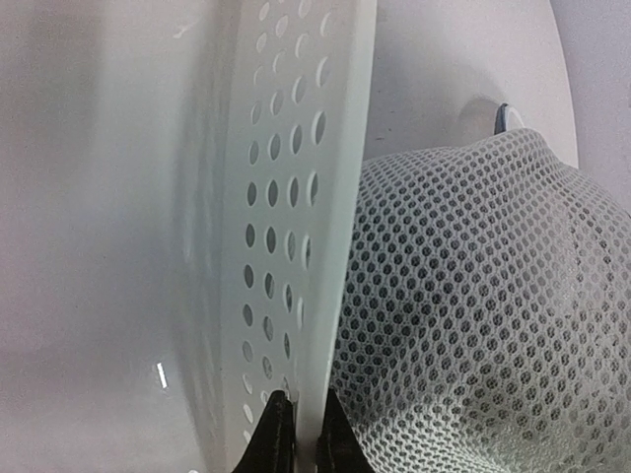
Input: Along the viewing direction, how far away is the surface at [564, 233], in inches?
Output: The camera is 3.1 in from the surface at [564, 233].
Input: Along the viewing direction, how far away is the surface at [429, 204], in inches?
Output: The camera is 3.8 in from the surface at [429, 204].
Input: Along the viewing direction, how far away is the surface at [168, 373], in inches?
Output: The camera is 5.0 in from the surface at [168, 373].
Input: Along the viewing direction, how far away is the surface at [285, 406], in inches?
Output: The camera is 3.2 in from the surface at [285, 406].
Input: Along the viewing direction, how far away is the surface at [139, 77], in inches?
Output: The camera is 4.5 in from the surface at [139, 77].
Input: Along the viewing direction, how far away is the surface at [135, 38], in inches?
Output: The camera is 4.3 in from the surface at [135, 38].
